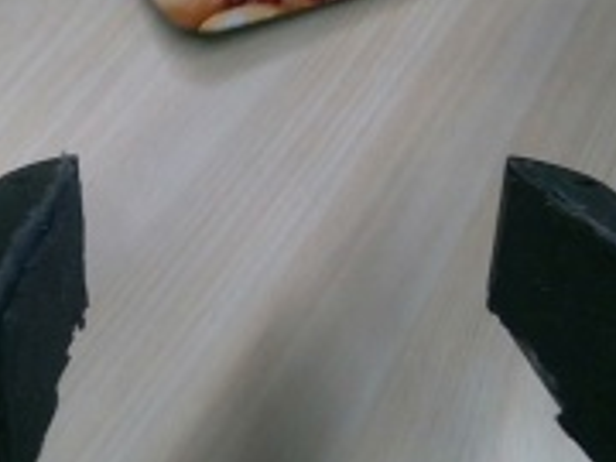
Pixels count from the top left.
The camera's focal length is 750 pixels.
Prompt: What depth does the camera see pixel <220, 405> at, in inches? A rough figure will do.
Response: approximately 6 in

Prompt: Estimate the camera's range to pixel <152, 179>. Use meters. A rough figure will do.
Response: approximately 0.17 m

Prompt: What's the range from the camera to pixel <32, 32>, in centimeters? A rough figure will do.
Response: approximately 18 cm

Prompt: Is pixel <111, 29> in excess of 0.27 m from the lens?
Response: no

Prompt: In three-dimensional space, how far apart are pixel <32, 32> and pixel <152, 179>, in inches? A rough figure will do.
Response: approximately 2 in

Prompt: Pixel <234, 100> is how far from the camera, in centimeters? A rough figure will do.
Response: approximately 18 cm

